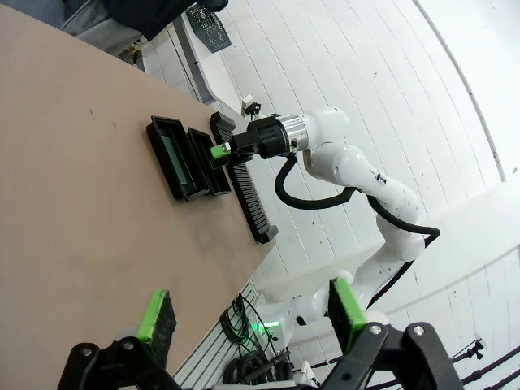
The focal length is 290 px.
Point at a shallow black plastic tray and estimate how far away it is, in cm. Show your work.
Location: (181, 183)
Endpoints: (160, 117), (194, 198)
Apparent span = √((194 - 160)² + (198 - 117)²) = 88 px
Actual span ≈ 19.1 cm
Depth = focal length · actual span / apparent span = 290 · 19.1 / 88 = 62.9 cm
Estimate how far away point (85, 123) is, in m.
0.391
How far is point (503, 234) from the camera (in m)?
1.750
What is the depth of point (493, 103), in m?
1.723
